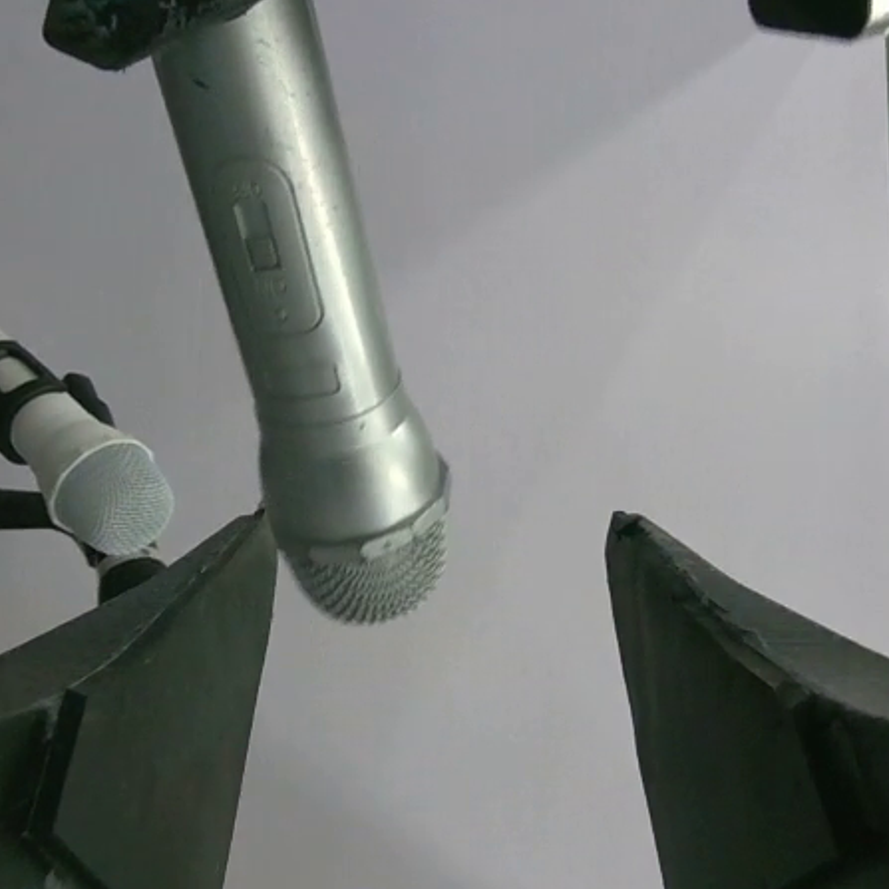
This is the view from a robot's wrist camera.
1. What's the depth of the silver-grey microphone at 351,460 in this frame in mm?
196mm
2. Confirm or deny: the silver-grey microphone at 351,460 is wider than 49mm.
No
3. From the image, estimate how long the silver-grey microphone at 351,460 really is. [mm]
139mm
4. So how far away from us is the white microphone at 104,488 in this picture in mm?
360mm
